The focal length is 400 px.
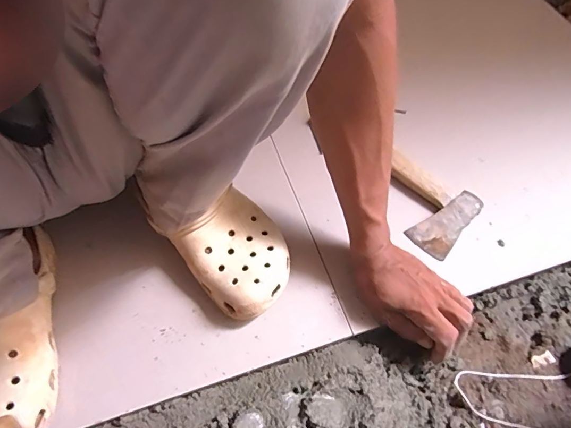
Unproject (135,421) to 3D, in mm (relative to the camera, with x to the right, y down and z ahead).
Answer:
(-153, 214, 406)

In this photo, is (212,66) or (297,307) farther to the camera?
(297,307)

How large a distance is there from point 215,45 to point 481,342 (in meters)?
0.447

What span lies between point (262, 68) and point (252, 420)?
0.337 meters

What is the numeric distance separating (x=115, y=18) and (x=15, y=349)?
13.85 inches

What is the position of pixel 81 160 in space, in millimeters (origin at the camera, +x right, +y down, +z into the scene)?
(-168, -43, 346)

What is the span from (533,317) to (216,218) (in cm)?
40.5

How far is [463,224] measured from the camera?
49.6 centimetres

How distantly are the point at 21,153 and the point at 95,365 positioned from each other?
0.781ft

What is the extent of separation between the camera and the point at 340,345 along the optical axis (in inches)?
17.49

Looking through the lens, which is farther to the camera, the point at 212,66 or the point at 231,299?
the point at 231,299

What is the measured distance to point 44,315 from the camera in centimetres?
43.0

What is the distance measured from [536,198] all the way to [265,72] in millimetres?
497

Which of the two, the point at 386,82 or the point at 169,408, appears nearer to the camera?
the point at 386,82

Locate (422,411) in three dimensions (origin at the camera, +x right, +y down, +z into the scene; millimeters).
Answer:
(148, 213, 411)

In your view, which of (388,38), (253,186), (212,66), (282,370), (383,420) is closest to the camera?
(212,66)

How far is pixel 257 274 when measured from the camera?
431 mm

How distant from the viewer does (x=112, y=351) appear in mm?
442

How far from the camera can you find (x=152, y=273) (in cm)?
49.0

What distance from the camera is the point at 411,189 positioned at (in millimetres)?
535

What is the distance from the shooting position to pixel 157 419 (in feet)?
1.340

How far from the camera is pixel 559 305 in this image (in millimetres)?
479

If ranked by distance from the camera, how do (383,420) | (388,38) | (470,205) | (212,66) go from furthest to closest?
(470,205)
(383,420)
(388,38)
(212,66)
